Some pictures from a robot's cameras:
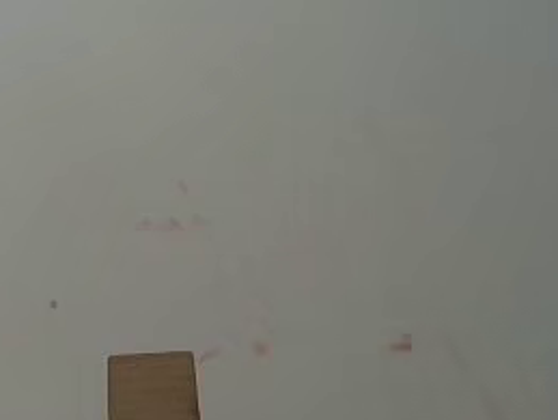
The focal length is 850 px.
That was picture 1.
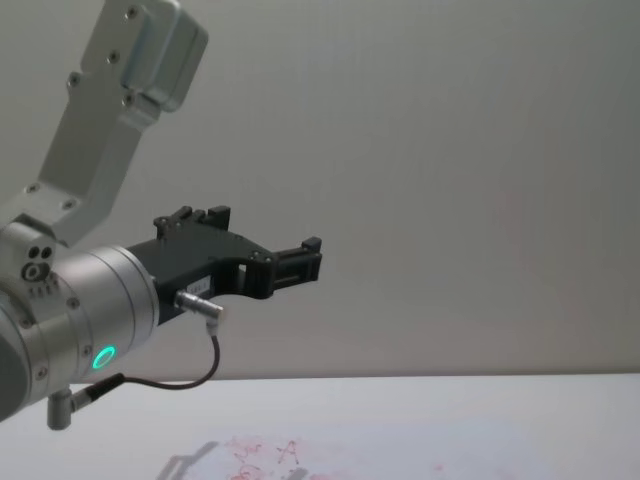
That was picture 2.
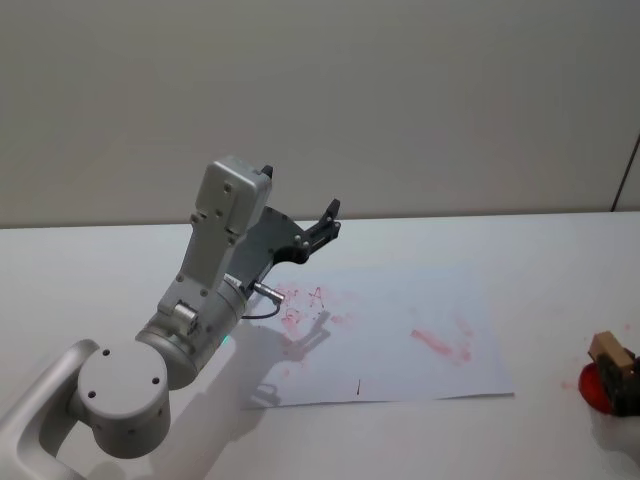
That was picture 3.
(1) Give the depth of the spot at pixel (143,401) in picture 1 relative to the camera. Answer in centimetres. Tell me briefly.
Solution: Roughly 16.1 cm.
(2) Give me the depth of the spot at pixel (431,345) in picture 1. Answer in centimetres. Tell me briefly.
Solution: Somewhere near 27.8 cm.
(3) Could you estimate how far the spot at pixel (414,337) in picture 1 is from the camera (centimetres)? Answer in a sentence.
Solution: Its depth is about 27.9 cm.
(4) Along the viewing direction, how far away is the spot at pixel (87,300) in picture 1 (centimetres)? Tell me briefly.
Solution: About 26.2 cm from the camera.
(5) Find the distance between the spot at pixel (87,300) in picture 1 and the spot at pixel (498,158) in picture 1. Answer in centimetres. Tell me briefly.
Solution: approx 16.5 cm
